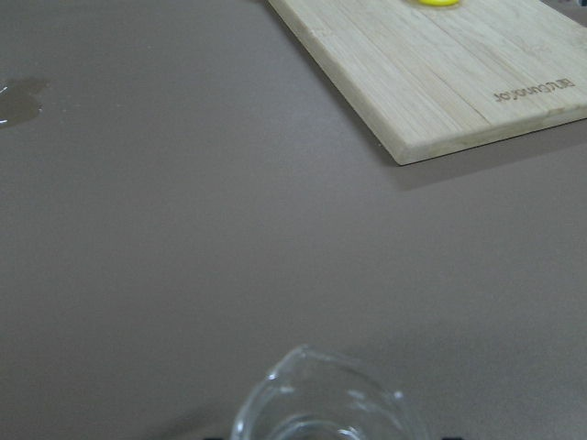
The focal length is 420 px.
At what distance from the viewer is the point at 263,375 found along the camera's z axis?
17.8 cm

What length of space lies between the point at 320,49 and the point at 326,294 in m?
0.21

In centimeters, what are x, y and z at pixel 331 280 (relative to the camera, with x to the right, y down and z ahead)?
(1.8, 3.1, 21.0)

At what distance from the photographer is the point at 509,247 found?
22.9 cm

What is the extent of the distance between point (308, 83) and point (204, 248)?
0.17 metres

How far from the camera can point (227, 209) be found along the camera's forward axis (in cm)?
23.7

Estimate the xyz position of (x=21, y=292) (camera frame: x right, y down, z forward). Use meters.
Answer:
(-0.128, 0.035, 0.198)

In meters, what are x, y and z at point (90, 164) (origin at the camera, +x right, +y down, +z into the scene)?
(-0.123, -0.033, 0.255)

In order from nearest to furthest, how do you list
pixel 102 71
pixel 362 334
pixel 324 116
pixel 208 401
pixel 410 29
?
1. pixel 208 401
2. pixel 362 334
3. pixel 324 116
4. pixel 102 71
5. pixel 410 29

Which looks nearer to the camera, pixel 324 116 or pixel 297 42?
pixel 324 116

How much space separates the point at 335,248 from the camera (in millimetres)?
223

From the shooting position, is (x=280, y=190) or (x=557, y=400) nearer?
(x=557, y=400)

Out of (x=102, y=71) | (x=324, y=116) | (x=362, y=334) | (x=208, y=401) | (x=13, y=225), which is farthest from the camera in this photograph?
(x=102, y=71)

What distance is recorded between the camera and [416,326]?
7.72 inches

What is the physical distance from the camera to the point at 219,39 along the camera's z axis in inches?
14.08

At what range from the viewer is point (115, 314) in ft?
0.63

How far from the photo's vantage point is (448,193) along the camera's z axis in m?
0.25

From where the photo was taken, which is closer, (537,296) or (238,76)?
(537,296)

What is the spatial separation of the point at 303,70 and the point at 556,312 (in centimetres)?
24.0

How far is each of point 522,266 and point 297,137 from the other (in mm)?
152

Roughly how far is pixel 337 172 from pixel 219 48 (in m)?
0.17

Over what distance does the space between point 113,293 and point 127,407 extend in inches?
2.13

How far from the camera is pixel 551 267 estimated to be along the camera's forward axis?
22.1 centimetres
